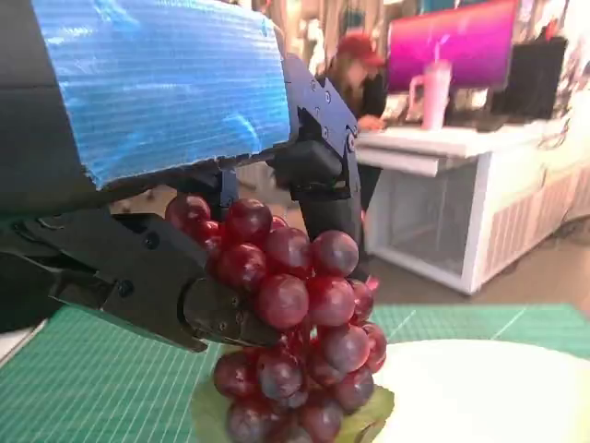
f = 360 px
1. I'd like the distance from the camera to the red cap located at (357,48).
5.4 ft
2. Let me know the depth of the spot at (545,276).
6.1 ft
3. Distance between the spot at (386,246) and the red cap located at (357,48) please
3.7 ft
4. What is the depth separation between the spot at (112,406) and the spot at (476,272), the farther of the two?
4.6 ft
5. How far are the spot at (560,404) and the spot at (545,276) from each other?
6.4 ft
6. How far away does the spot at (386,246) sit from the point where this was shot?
7.3 ft
